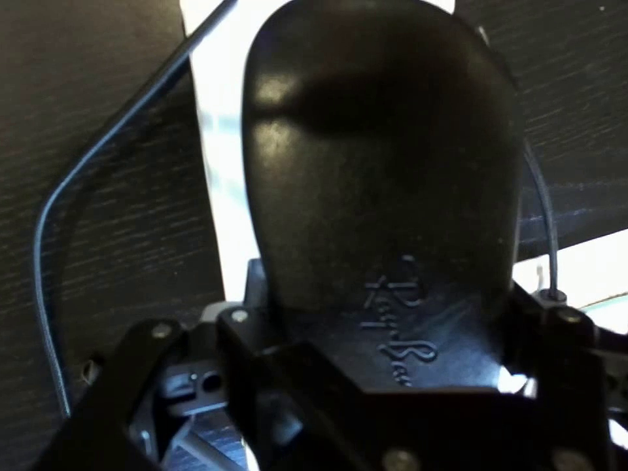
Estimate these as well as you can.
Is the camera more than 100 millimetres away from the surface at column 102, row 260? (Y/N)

Y.

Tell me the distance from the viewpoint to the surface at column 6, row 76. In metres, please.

0.162 metres.

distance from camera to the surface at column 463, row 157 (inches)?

4.9 inches.

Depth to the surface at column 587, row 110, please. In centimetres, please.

22.4 centimetres.

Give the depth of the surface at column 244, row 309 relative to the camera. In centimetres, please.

12.4 centimetres.

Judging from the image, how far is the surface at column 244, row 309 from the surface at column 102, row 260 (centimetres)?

10.0 centimetres.

